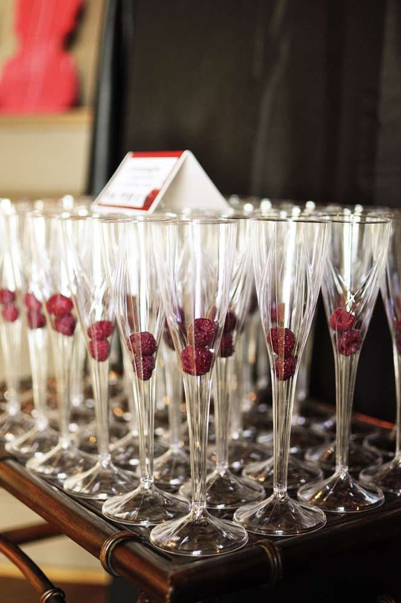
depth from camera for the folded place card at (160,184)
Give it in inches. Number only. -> 40.4
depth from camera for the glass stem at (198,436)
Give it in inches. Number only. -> 33.3
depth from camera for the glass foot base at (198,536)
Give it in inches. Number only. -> 32.5
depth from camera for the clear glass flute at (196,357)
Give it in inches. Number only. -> 32.7
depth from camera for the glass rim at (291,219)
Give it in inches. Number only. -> 32.5
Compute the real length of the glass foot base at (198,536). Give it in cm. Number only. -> 6.3
